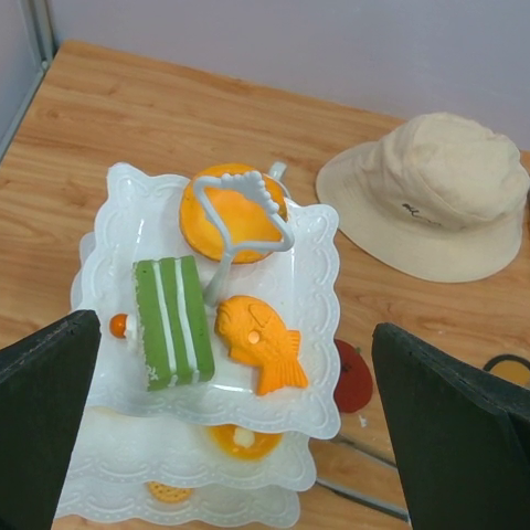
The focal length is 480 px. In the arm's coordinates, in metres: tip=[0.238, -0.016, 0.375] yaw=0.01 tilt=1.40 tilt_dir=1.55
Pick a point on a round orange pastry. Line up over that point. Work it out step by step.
Round orange pastry: at (246, 444)
Going straight down, the gripper lands at: (203, 410)
Gap right in the picture: about 0.040 m
Gap up in the picture: about 0.003 m
Picture right, in the arm's axes = (cos(yaw), sin(yaw)) = (cos(0.01), sin(0.01)) = (1.000, 0.010)
Picture up, in the arm's axes = (-sin(yaw), cos(yaw)) = (-0.010, 1.000)
Move = gap right * picture right + gap up * picture up = 0.040 * (1.000, 0.010) + 0.003 * (-0.010, 1.000) = (0.040, 0.003) m
Target = tip + move = (0.238, -0.016) + (0.040, 0.003) = (0.278, -0.013) m
Distance to move = sqrt(0.040^2 + 0.003^2) = 0.040 m
Lined up before moving (within 0.02 m)? 0.040 >= 0.02, so no
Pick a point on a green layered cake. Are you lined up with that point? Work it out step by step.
Green layered cake: at (171, 308)
Going straight down, the gripper lands at: (203, 410)
Gap right in the picture: about -0.021 m
Gap up in the picture: about 0.044 m
Picture right, in the arm's axes = (cos(yaw), sin(yaw)) = (cos(0.01), sin(0.01)) = (1.000, 0.010)
Picture up, in the arm's axes = (-sin(yaw), cos(yaw)) = (-0.010, 1.000)
Move = gap right * picture right + gap up * picture up = -0.021 * (1.000, 0.010) + 0.044 * (-0.010, 1.000) = (-0.021, 0.044) m
Target = tip + move = (0.238, -0.016) + (-0.021, 0.044) = (0.217, 0.028) m
Distance to move = sqrt((-0.021)^2 + 0.044^2) = 0.049 m
Lined up (within 0.02 m)? 0.049 >= 0.02, so no
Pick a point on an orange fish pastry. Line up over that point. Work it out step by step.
Orange fish pastry: at (262, 342)
Going straight down, the gripper lands at: (203, 410)
Gap right in the picture: about 0.029 m
Gap up in the picture: about 0.035 m
Picture right, in the arm's axes = (cos(yaw), sin(yaw)) = (cos(0.01), sin(0.01)) = (1.000, 0.010)
Picture up, in the arm's axes = (-sin(yaw), cos(yaw)) = (-0.010, 1.000)
Move = gap right * picture right + gap up * picture up = 0.029 * (1.000, 0.010) + 0.035 * (-0.010, 1.000) = (0.029, 0.035) m
Target = tip + move = (0.238, -0.016) + (0.029, 0.035) = (0.267, 0.019) m
Distance to move = sqrt(0.029^2 + 0.035^2) = 0.045 m
Lined up before moving (within 0.02 m)? 0.045 >= 0.02, so no
